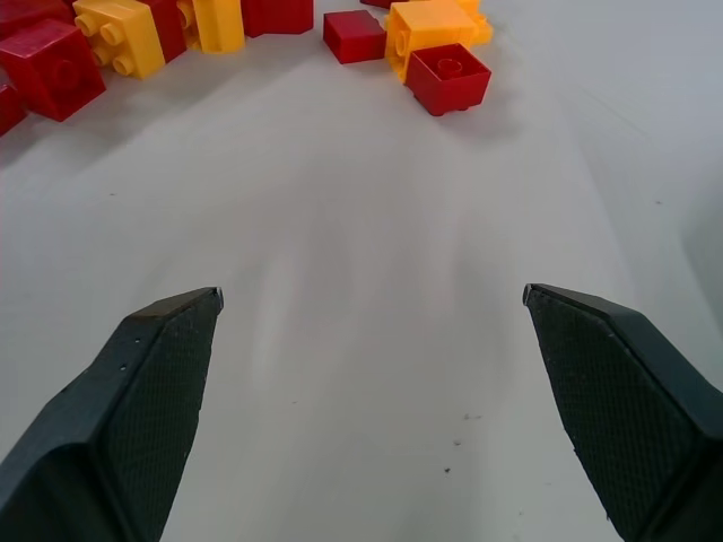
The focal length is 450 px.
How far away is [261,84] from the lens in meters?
0.24

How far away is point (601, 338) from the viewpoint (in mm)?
74

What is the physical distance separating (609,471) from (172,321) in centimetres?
7.6

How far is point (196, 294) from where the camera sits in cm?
9.3

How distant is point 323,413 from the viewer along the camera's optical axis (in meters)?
0.14

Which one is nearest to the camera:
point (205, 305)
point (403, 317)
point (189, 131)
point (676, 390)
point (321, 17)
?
point (676, 390)

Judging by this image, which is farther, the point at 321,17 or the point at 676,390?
the point at 321,17

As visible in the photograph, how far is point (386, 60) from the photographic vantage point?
25.8cm

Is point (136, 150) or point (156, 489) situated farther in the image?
point (136, 150)

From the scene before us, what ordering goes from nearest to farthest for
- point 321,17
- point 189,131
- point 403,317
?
point 403,317 < point 189,131 < point 321,17

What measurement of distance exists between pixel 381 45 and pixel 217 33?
0.09 metres

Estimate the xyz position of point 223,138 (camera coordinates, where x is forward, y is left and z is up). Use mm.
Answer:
(207, 61, 61)

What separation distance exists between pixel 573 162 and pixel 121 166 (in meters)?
0.21

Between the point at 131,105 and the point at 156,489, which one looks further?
the point at 131,105

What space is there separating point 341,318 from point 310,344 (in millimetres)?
15

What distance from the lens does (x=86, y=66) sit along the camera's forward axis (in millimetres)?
203

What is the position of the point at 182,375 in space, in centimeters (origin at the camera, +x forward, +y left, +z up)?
(7.8, 3.0, -1.8)

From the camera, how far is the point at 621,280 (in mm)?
179

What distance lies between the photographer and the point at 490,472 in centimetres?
12.8

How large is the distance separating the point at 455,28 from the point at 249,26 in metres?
0.12

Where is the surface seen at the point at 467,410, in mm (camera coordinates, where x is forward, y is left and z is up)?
(139, -35, -44)

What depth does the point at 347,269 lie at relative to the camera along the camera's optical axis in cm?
17.1
